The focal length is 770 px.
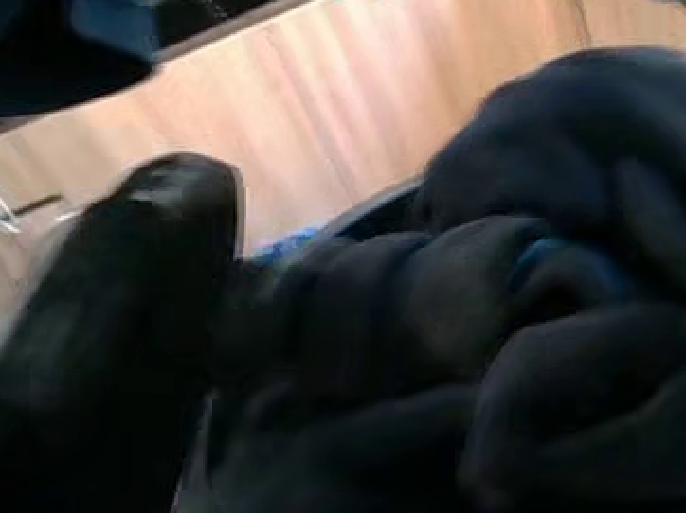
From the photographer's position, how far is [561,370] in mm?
88

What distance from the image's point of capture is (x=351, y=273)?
0.107m

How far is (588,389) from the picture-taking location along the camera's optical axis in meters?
0.087

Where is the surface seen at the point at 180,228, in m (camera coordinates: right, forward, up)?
(-0.017, 0.084, 0.003)

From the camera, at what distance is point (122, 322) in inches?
2.70

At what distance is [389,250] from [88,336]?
0.054m

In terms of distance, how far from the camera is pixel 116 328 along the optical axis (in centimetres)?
6.8

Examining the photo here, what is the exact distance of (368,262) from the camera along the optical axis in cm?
10.9

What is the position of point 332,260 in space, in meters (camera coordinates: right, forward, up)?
(-0.001, 0.109, 0.000)

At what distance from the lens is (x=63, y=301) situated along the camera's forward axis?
0.219 feet

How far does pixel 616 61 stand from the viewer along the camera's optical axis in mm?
125

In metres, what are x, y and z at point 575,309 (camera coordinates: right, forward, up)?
(0.029, 0.096, -0.007)

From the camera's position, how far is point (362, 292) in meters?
0.107
